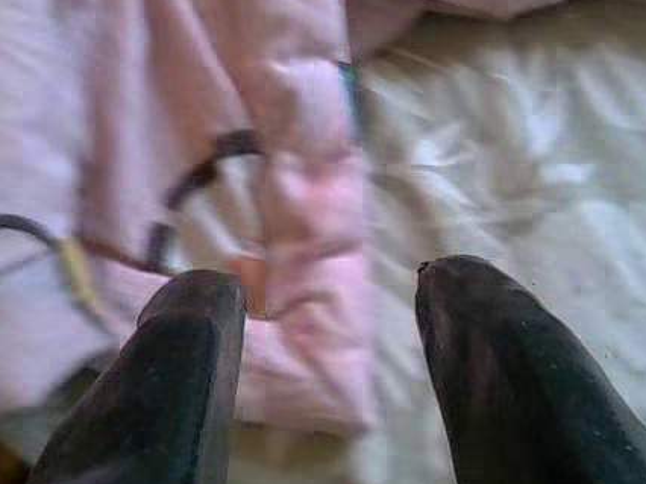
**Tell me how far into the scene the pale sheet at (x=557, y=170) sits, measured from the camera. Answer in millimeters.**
276

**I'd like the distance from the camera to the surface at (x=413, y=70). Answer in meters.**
0.279

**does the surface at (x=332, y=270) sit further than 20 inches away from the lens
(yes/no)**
no

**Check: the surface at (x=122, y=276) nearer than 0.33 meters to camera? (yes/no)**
yes

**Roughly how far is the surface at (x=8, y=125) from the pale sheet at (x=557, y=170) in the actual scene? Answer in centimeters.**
22.4

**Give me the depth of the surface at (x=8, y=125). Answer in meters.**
0.196

